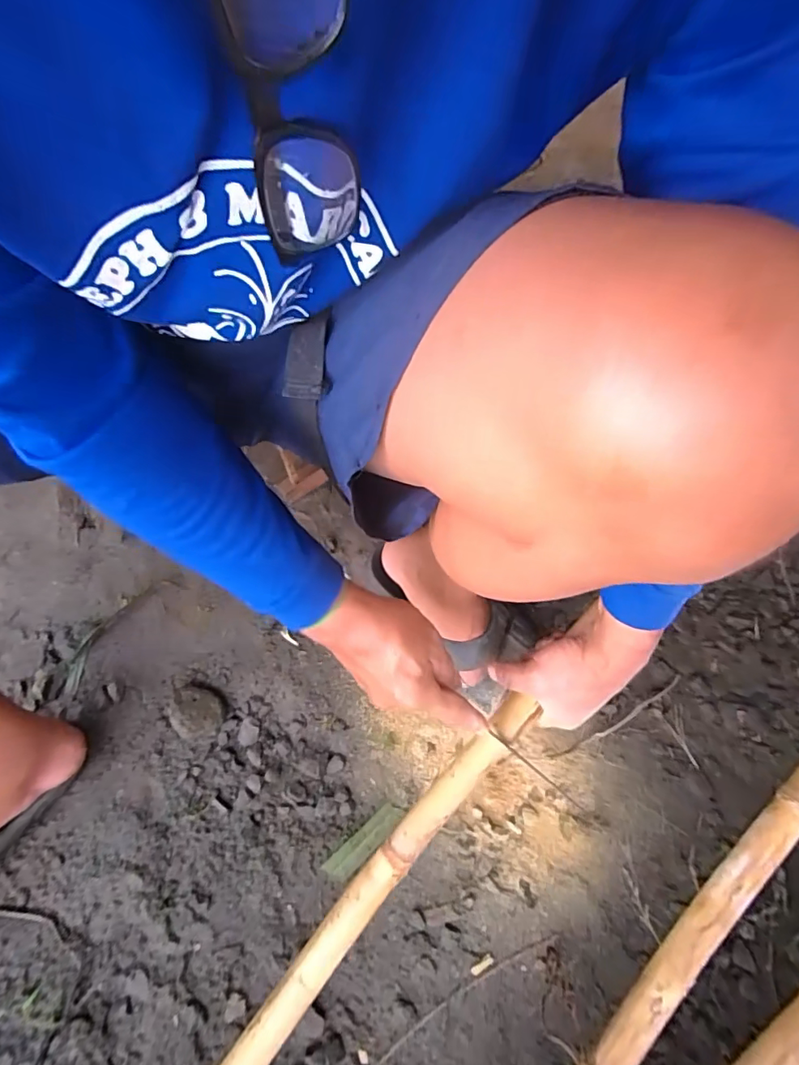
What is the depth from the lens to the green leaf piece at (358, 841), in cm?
54.9
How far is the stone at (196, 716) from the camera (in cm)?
58.8
